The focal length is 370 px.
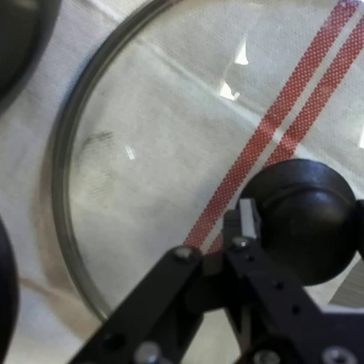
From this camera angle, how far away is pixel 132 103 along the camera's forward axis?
200mm

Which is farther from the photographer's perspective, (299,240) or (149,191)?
(149,191)

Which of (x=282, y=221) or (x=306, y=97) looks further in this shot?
(x=306, y=97)

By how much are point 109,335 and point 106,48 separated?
5.90 inches

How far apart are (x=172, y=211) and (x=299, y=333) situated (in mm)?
139

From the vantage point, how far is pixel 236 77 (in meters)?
0.19

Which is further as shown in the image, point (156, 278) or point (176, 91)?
point (176, 91)

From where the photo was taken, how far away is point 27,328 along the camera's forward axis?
0.23m

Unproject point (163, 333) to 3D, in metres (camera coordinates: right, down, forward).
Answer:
(-0.004, 0.037, 0.093)

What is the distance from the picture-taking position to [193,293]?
4.36 inches

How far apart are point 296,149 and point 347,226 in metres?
0.06

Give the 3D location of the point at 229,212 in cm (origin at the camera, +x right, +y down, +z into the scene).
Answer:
(2.0, 1.3, 15.4)

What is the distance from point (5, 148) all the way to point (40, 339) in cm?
11.5

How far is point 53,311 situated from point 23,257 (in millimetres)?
37

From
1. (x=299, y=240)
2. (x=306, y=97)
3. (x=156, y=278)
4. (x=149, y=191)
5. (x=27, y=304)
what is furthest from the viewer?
(x=27, y=304)

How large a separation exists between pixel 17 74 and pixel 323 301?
20.2 centimetres

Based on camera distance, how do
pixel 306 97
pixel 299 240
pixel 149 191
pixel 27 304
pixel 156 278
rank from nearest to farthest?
pixel 156 278 → pixel 299 240 → pixel 306 97 → pixel 149 191 → pixel 27 304

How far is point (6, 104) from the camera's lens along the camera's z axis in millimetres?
191

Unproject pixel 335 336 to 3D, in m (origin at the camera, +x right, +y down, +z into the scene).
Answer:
(0.032, 0.032, 0.073)

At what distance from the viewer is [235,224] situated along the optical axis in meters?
0.14

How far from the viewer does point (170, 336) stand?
9.8 cm

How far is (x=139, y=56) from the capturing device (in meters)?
0.19

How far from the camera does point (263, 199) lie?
0.519ft
